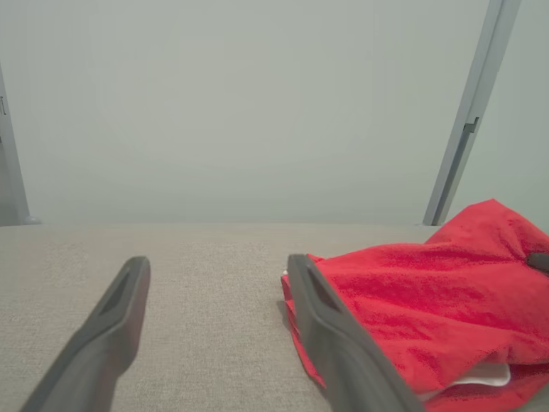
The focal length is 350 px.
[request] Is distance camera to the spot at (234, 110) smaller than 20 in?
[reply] no
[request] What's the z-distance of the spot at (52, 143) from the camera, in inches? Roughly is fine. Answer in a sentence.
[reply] The range from the camera to the spot at (52, 143) is 27 in.
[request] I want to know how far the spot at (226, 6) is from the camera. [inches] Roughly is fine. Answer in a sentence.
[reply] The distance from the camera to the spot at (226, 6) is 27 in.
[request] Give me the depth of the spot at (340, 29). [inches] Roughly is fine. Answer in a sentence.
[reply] The distance between the lens and the spot at (340, 29) is 29 in.
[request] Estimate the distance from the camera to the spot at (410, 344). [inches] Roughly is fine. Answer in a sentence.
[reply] The spot at (410, 344) is at a depth of 10 in.
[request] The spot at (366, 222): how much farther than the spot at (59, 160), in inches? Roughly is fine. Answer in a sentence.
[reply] The difference in camera distance, the spot at (366, 222) minus the spot at (59, 160), is 8 in.
